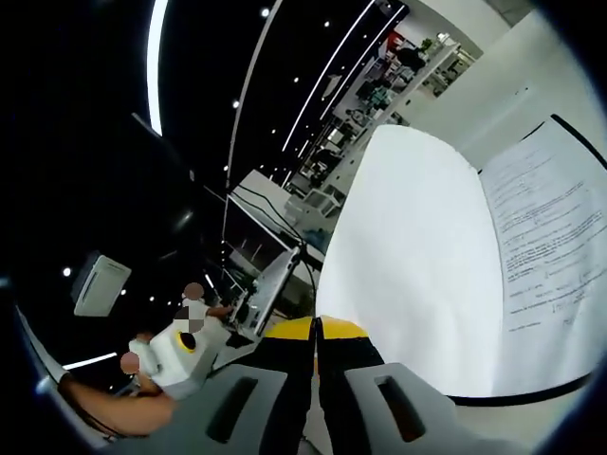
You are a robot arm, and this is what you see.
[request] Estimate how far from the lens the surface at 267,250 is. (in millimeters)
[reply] 617
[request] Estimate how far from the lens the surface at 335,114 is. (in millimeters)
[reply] 5531
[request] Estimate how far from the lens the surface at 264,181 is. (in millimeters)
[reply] 4742
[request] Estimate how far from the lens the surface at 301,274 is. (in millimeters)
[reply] 2017
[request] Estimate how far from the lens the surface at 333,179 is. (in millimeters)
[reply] 2997
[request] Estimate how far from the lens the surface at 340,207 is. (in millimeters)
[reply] 3114
